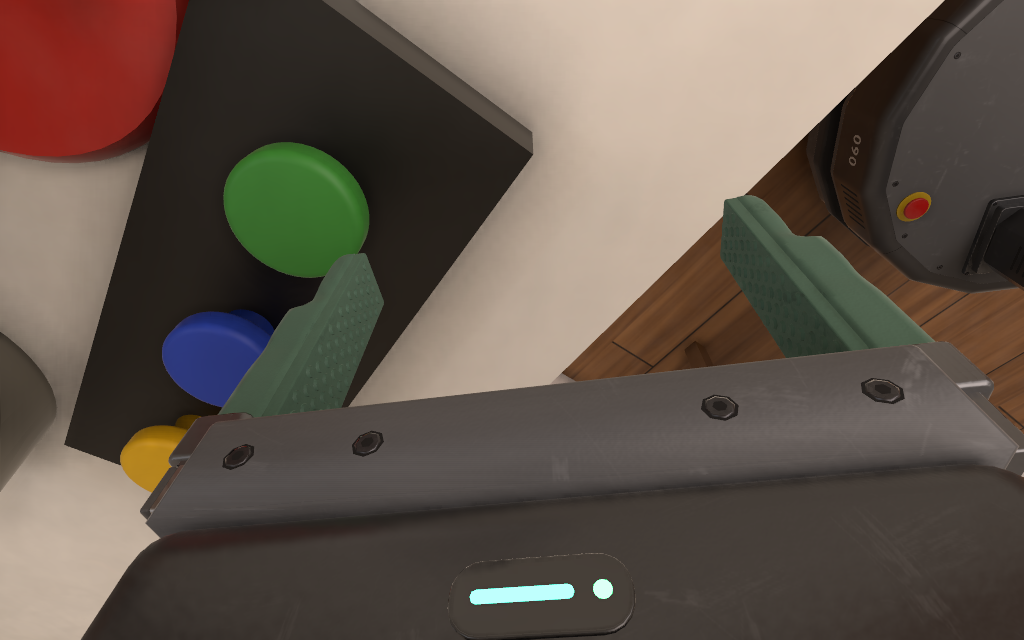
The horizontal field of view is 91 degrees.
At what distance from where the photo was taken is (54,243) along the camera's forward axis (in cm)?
29.2

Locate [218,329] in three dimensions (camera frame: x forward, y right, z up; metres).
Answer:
(0.239, -0.138, -0.004)

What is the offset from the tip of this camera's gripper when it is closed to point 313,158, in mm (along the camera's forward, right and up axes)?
(31, -85, 40)

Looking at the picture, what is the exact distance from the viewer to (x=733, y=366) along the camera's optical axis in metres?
0.07

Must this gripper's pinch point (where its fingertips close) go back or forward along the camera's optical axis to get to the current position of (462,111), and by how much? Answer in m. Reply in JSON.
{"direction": "forward", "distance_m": 0.050}

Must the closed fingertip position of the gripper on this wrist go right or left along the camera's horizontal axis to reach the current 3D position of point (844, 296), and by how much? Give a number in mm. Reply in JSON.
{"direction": "right", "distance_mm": 58}

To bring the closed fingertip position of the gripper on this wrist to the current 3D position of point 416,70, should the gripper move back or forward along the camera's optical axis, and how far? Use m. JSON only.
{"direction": "forward", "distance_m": 0.041}

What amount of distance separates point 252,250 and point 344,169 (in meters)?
0.05

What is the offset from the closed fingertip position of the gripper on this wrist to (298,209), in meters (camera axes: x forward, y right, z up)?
(0.040, -0.094, 0.023)

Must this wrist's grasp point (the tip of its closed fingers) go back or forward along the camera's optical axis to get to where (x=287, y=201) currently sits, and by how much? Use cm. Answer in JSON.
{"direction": "forward", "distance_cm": 3.8}

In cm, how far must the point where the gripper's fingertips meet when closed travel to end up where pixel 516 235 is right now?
12.4

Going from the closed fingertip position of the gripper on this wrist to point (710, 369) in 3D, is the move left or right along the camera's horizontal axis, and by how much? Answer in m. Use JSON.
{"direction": "right", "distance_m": 0.020}

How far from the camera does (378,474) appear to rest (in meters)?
0.07

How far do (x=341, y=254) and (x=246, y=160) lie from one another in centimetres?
4.9

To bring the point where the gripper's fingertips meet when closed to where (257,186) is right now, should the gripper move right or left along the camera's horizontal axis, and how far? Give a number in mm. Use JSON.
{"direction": "left", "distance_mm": 108}

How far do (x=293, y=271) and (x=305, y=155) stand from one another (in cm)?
5.2

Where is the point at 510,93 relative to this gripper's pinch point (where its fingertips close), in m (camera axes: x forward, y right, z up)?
(0.078, -0.010, 0.086)

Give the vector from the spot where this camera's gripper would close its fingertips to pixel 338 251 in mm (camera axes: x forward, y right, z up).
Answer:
(50, -82, 8)

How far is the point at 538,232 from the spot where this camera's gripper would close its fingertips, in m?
0.12

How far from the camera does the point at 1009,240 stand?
757 mm
